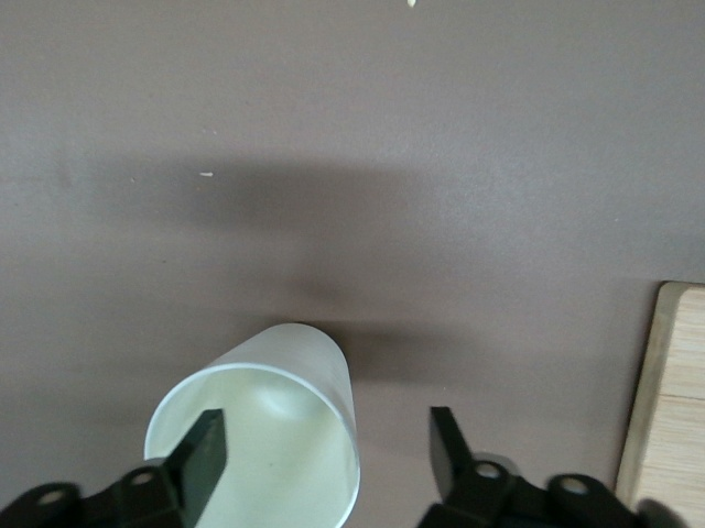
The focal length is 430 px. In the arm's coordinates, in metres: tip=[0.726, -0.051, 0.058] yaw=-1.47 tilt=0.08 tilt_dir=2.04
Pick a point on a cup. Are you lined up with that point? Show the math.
Cup: pixel (280, 387)
Spot straight below the gripper: (340, 370)
Error right in the picture ≈ -0.032 m
Error up in the picture ≈ -0.013 m
Picture right, in the arm's axes = (cos(yaw), sin(yaw)) = (cos(-1.47), sin(-1.47)) = (0.101, -0.995)
Picture up, in the arm's axes = (-sin(yaw), cos(yaw)) = (0.995, 0.101)
Move = error right × picture right + error up × picture up = -0.032 × (0.101, -0.995) + (-0.013) × (0.995, 0.101) = (-0.016, 0.031) m
Goal = tip + move = (0.726, -0.051) + (-0.016, 0.031) = (0.710, -0.020) m
Length of the move = √((-0.016)² + 0.031²) = 0.035 m
Lined up (within 0.02 m)? 0.035 ≥ 0.02, so no
